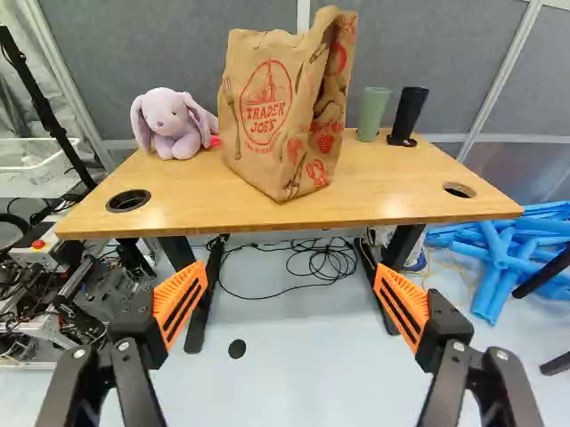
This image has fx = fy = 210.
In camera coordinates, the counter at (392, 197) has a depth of 53 centimetres.
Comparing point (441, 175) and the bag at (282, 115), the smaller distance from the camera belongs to the bag at (282, 115).
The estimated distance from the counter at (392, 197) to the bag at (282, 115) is 33 centimetres.
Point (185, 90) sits 81 centimetres from the camera.
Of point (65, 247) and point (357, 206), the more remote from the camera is point (65, 247).
